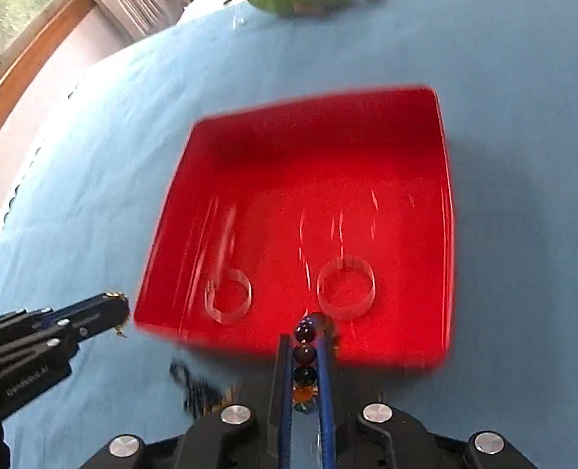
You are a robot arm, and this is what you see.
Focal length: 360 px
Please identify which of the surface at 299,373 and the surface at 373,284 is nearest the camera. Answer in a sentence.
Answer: The nearer one is the surface at 299,373.
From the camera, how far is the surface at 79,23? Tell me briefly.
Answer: Looks like 1.446 metres.
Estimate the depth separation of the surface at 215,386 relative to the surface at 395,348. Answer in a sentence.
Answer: The surface at 215,386 sits 0.040 metres further back.
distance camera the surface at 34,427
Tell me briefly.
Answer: Around 0.358 metres.
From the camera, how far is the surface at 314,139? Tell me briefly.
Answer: Approximately 0.361 metres.
